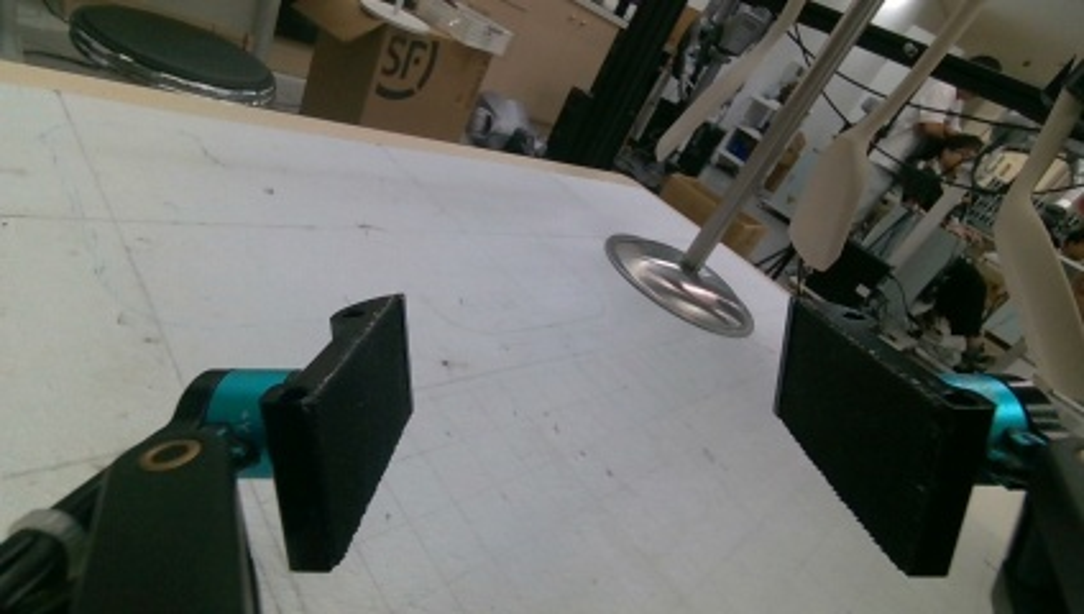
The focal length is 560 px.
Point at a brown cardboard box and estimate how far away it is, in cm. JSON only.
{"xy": [392, 78], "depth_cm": 170.7}
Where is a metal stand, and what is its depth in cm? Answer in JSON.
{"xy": [668, 275], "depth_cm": 46.9}
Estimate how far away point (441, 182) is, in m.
0.442
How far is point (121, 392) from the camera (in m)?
0.176
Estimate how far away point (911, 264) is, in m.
3.177
